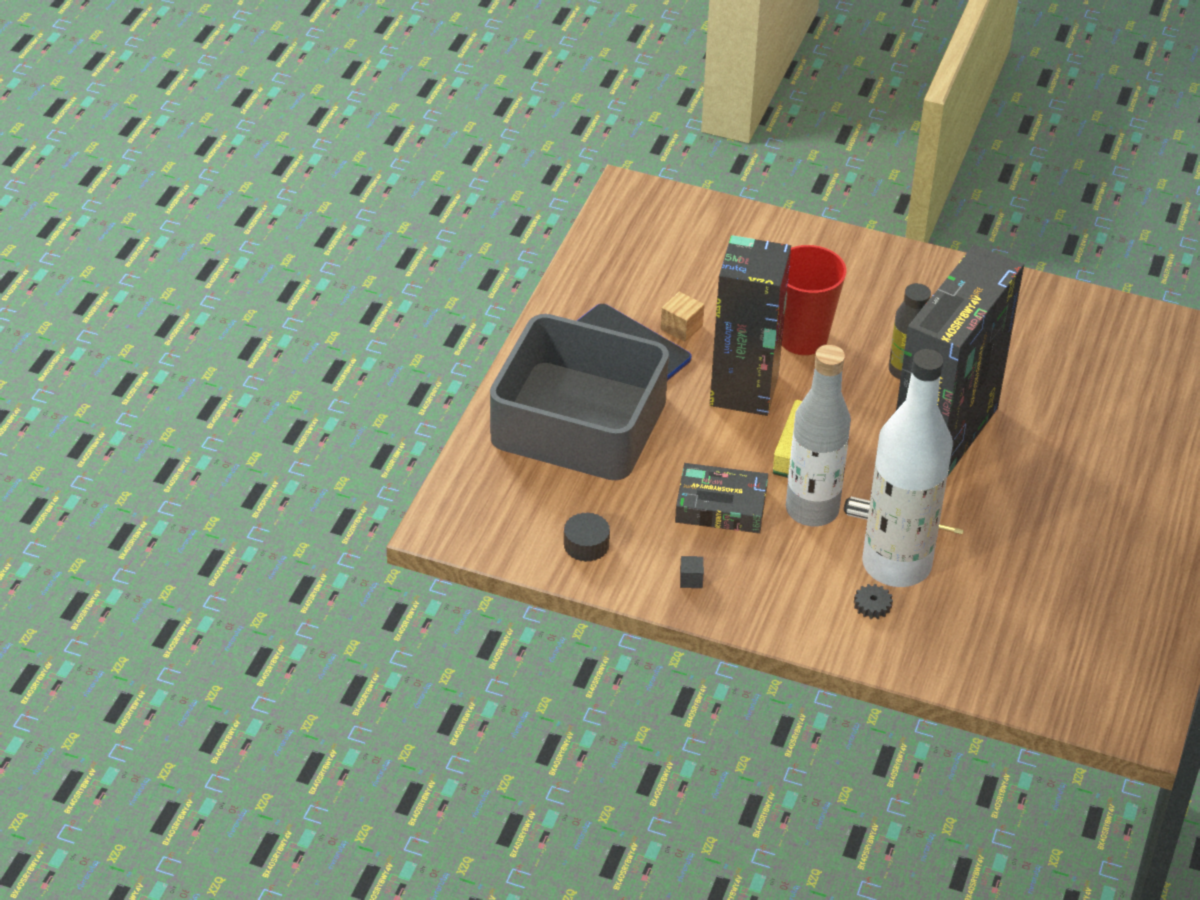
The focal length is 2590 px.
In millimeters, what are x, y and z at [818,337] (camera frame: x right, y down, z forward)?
(256, -132, 3025)

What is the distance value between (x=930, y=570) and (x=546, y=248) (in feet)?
6.198

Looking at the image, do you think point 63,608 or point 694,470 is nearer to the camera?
point 694,470

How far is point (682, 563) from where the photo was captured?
2774mm

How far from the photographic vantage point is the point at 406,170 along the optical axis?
15.475 feet

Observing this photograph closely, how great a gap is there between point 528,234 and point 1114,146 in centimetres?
112.0

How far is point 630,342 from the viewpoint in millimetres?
2952

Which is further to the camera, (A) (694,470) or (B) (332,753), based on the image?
(B) (332,753)

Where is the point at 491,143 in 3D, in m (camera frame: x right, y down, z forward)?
(-0.200, -0.566, 4.778)

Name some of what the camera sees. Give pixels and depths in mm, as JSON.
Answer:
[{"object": "box", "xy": [721, 498], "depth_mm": 2838}, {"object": "gear", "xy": [873, 601], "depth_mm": 2758}]

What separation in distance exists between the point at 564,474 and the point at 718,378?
0.694 ft

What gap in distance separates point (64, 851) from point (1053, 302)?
1583mm

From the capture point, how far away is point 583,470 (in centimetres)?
289.8

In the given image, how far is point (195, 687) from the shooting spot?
12.631 feet

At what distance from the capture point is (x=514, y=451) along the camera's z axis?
9.568 ft

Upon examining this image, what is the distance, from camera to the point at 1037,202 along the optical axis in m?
4.692

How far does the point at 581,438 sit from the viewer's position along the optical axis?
9.394 feet

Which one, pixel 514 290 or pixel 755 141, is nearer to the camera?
pixel 514 290
